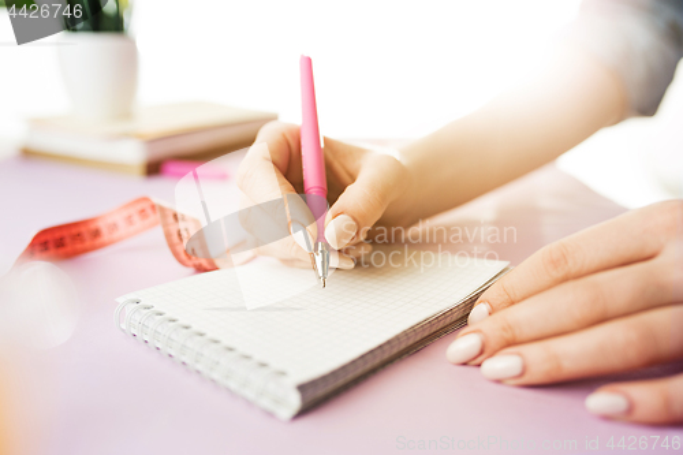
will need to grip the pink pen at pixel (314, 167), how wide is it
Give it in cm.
1.1 cm.

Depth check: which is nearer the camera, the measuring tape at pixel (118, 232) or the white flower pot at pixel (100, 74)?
The measuring tape.

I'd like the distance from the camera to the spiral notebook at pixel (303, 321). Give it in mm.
285 mm.

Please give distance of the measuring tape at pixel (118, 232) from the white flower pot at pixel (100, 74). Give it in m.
0.243 m.

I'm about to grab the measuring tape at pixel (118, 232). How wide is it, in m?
0.022 m.

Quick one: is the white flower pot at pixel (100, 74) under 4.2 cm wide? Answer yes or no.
No.

